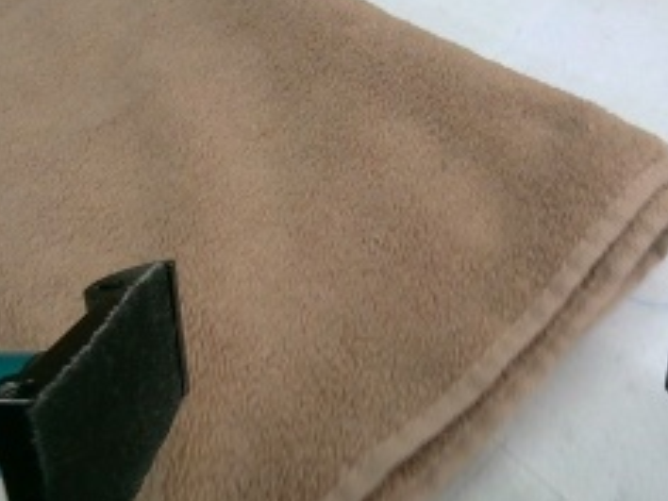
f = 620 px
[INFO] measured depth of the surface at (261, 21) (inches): 10.4
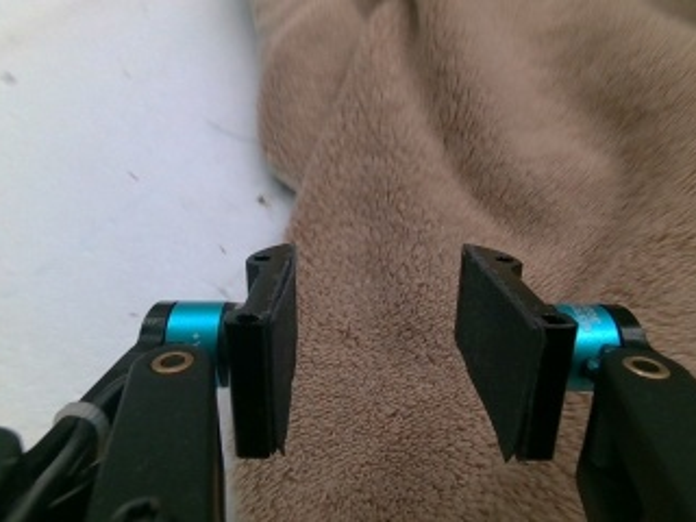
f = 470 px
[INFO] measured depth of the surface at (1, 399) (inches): 5.6
